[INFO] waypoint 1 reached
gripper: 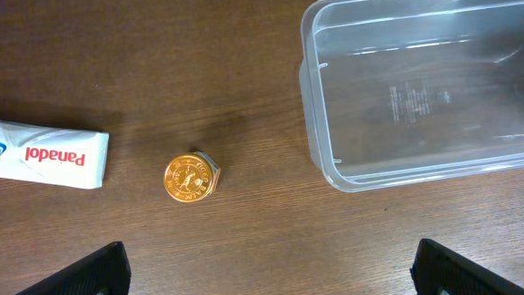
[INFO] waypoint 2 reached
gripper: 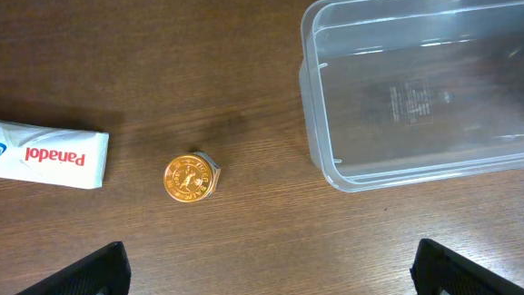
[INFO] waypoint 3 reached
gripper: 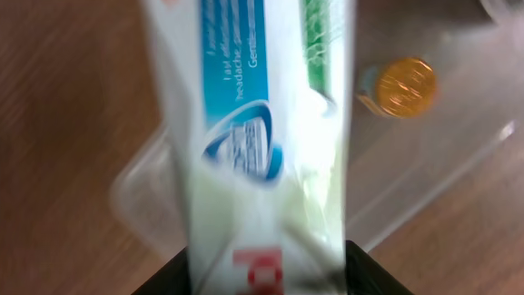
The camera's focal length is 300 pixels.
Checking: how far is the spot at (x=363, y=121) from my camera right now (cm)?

24.7

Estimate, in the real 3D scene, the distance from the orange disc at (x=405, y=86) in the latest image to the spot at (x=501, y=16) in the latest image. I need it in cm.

11.4

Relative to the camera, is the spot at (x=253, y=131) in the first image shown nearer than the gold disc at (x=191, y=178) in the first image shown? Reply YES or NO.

NO

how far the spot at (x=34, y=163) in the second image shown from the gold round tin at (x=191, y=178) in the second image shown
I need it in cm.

14.2

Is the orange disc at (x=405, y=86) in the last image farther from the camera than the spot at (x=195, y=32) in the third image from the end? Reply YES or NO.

NO

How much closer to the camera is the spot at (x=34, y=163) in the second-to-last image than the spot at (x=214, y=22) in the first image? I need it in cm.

4.0

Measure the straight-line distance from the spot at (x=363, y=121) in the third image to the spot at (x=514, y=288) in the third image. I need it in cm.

21.7

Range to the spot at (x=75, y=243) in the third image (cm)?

29.6

